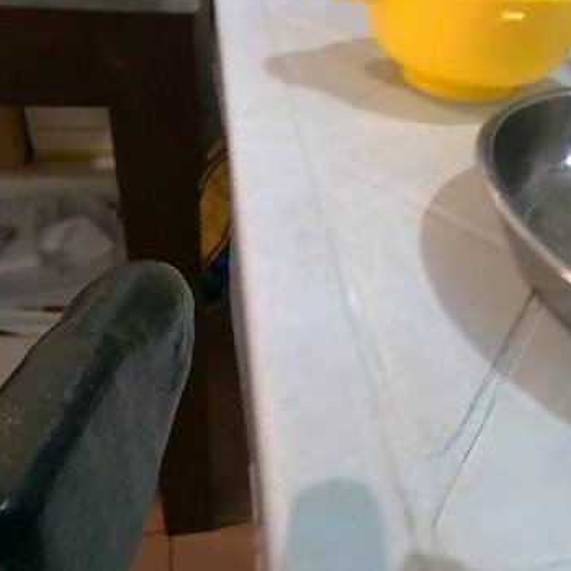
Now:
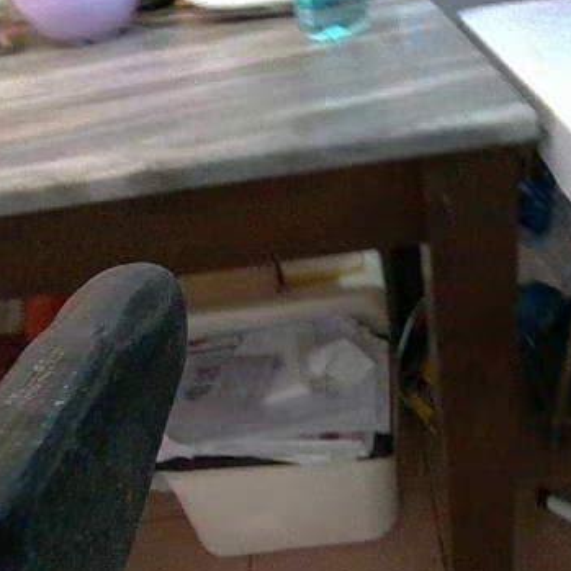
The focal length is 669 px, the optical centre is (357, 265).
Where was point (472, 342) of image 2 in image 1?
[150, 210]
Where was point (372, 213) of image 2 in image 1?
[34, 62]
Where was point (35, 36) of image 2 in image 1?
out of view
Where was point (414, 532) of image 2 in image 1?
hidden
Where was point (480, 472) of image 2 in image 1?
hidden
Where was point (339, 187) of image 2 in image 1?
out of view
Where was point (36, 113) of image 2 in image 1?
out of view
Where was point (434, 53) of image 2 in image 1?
out of view
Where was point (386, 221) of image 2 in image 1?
[51, 74]
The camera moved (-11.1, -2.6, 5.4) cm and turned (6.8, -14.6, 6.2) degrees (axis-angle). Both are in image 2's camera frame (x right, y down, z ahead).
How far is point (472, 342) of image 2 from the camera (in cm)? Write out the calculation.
In image 1: (150, 210)
Lens distortion: small
With the camera's turn undone = (150, 210) rotated by (-6.8, 14.6, -6.2) degrees = (326, 303)
Parallax in x = 326 - 472 = -146 px
Pixels from centre = 326 - 357 = -31 px
Depth = (focal length · move right - pixels from centre · move ahead) / parallax = (669 · (-11.1) - (-31) · 5.4) / (-146) = (-7425.9 - (-167.4)) / (-146) = -7258.5 / (-146) = 49.7 cm
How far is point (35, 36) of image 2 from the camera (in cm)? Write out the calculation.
In image 1: out of view, so can't triangulate
Estimated depth ≈ 77.8 cm
